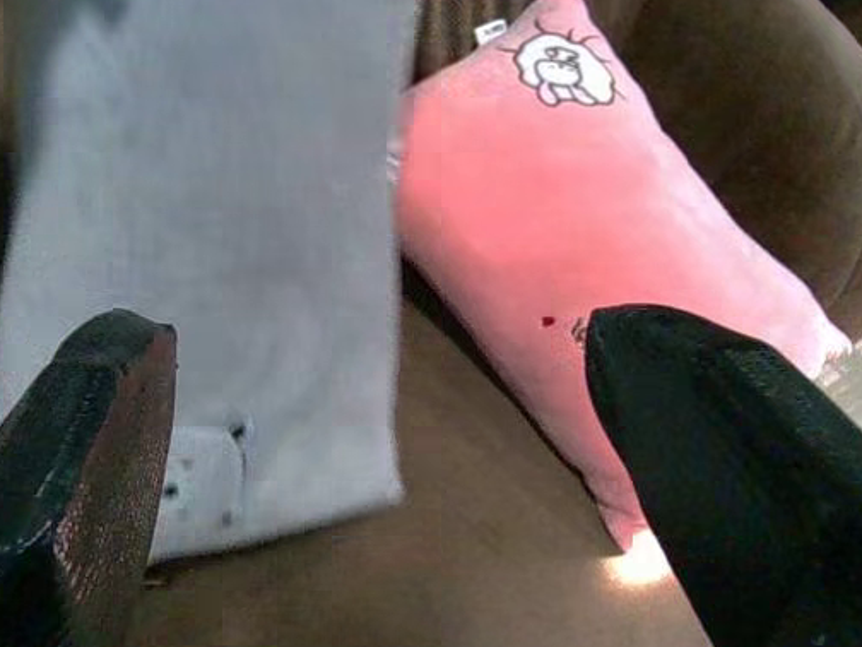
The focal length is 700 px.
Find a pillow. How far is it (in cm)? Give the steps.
Location: (549, 204)
Edge pixels: (482, 347), (700, 179)
Size in the image = √((700 − 482)² + (347 − 179)²) = 275 px
True size ≈ 20.1 cm
Depth = focal length × true size ÷ size in the image = 700 × 20.1 ÷ 275 = 51.2 cm
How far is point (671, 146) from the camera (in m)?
0.513
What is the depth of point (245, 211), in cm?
35.6
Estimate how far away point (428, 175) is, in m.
0.515
